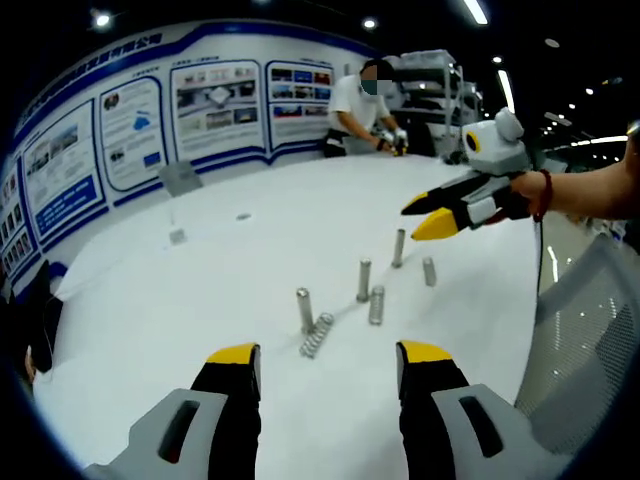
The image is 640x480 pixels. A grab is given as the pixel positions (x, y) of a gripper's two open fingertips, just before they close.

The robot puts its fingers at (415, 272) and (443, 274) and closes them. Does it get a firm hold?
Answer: Yes

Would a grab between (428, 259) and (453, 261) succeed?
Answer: No

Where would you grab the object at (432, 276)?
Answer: [[417, 271], [440, 272]]

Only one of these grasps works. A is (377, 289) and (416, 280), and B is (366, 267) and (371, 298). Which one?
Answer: B

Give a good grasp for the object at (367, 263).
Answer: [[339, 281], [388, 284]]

